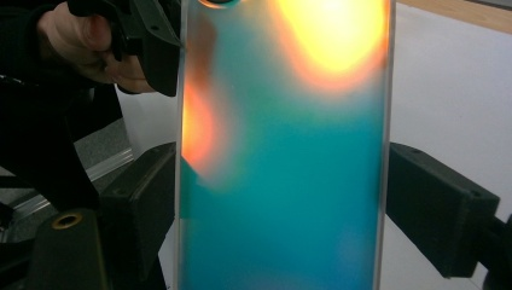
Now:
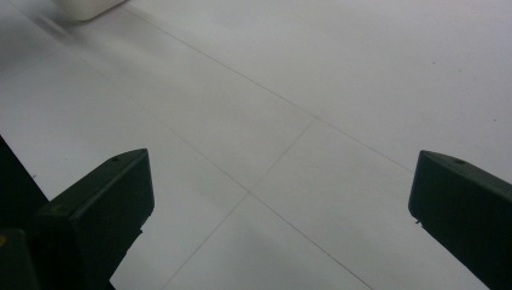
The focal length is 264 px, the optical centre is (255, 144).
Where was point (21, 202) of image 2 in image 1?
out of view
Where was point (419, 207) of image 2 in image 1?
on the gripper
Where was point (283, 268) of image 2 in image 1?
out of view
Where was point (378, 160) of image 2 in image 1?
out of view
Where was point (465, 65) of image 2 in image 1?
out of view
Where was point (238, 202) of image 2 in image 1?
out of view
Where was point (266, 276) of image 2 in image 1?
out of view
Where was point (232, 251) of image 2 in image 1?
out of view
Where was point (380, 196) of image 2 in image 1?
out of view
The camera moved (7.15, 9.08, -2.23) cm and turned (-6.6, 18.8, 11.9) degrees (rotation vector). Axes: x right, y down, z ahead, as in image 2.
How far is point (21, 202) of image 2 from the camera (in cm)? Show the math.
In image 1: out of view, so can't triangulate
Depth: about 21.5 cm
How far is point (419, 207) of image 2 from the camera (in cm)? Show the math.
In image 1: it moves with the camera, so can't triangulate
Depth: about 8.4 cm
